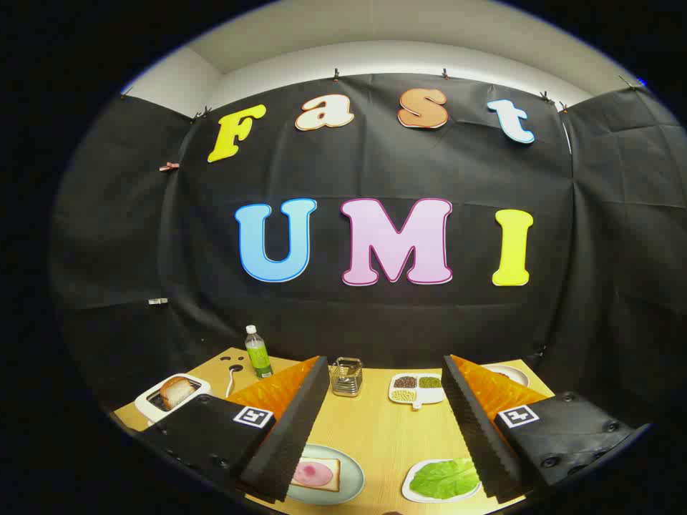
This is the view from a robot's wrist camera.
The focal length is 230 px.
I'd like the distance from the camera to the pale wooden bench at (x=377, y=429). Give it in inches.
15.7
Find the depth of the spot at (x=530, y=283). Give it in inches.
25.7
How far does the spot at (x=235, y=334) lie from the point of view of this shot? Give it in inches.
35.2
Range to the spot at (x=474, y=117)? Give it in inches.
26.2
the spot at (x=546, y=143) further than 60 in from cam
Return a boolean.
false
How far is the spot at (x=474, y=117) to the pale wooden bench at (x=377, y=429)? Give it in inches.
48.1
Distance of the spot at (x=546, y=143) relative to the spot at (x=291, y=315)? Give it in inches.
52.8
